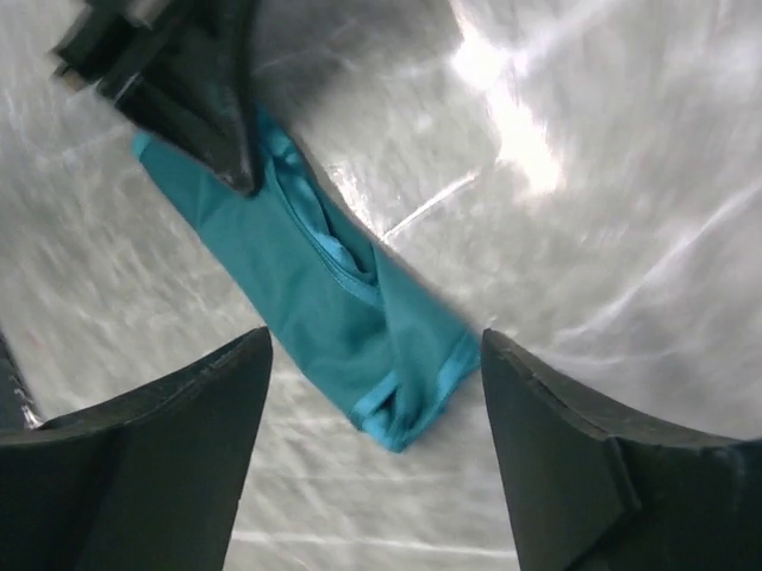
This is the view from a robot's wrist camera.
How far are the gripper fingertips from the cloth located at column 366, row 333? 0.10 m away.
